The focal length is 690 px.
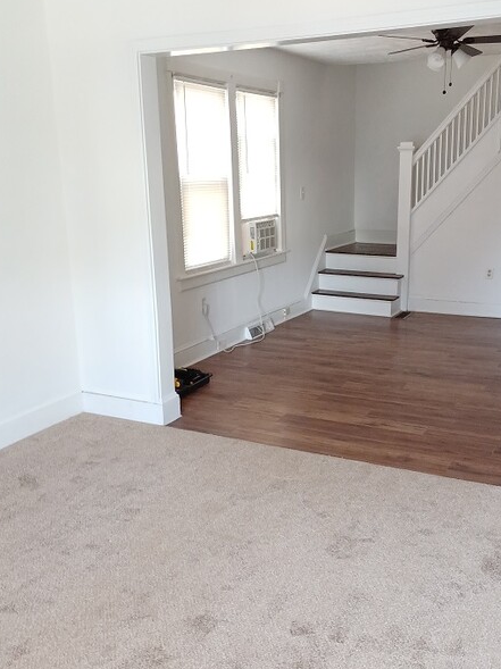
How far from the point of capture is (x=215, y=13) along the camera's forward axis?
351 centimetres

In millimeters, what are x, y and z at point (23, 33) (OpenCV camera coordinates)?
(-1238, -1643, 3851)

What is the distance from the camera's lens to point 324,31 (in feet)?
10.6

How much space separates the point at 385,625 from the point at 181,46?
2.95 m

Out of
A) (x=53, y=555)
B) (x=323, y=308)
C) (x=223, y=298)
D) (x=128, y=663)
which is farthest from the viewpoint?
(x=323, y=308)

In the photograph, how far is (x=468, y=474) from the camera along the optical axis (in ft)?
11.2

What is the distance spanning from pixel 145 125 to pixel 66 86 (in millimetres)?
573

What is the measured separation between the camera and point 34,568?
2.73m

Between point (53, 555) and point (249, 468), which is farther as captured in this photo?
point (249, 468)

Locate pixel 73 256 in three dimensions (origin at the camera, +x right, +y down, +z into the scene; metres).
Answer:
(-1.09, -0.48, 4.29)

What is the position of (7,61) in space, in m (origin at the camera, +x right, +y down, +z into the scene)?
(-1.29, -1.45, 3.76)

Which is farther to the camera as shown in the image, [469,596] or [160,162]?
[160,162]

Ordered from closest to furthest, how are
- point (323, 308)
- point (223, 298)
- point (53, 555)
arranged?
point (53, 555) < point (223, 298) < point (323, 308)

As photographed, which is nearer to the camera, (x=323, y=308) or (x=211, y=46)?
(x=211, y=46)

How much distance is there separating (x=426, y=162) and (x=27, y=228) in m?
4.59

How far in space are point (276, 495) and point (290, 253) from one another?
4005 millimetres

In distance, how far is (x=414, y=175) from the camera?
7.19m

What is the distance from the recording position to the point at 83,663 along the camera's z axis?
7.15ft

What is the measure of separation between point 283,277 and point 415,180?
1.80 meters

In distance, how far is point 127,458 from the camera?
374 centimetres

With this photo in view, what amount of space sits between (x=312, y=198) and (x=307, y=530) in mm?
5063

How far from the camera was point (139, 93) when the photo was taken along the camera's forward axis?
3856mm

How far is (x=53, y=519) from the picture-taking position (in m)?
3.11
